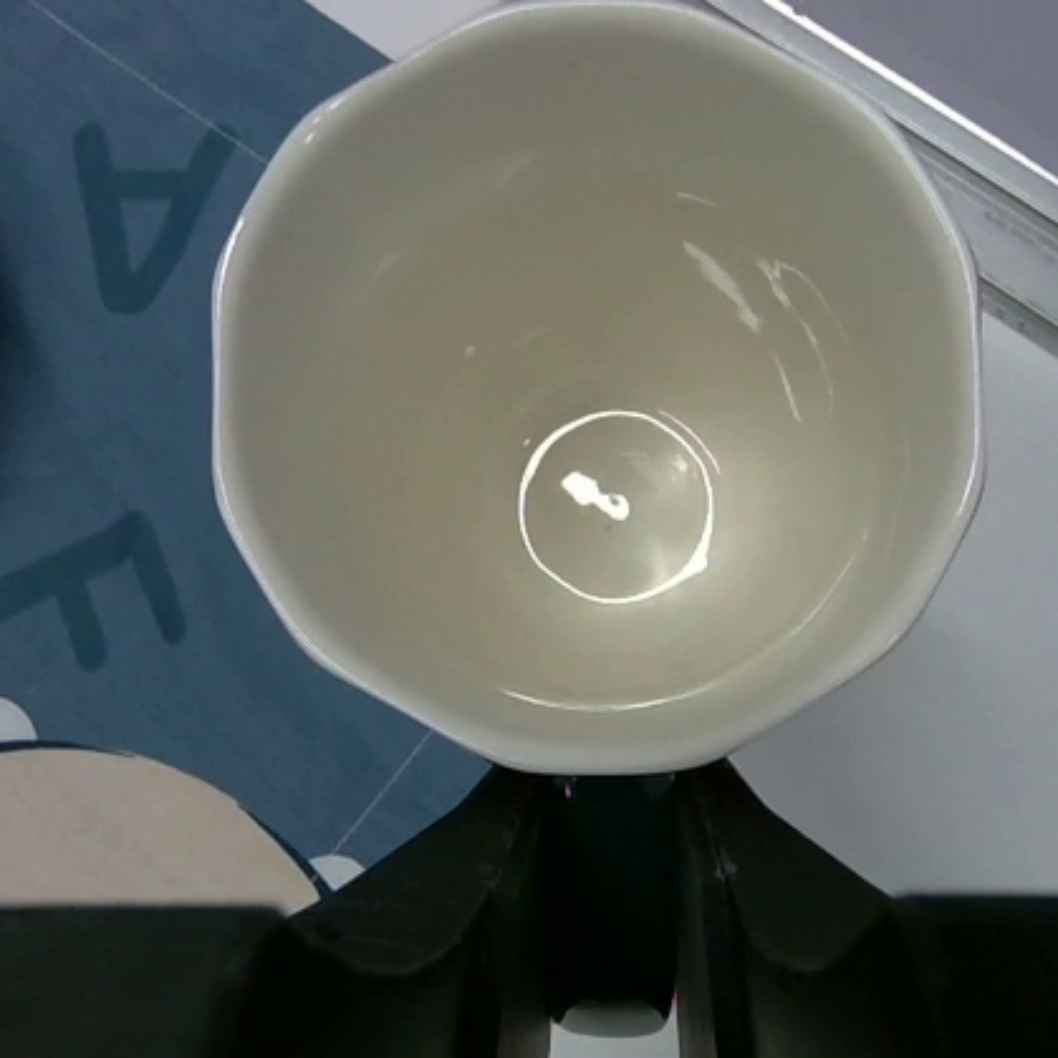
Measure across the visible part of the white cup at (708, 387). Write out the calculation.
Real span ≈ 8.0 cm
Edges: (215, 387), (978, 387)
Span in the image = 978 - 215 = 763 px
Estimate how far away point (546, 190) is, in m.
0.118
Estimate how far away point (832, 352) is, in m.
0.120
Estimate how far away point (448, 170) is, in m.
0.114
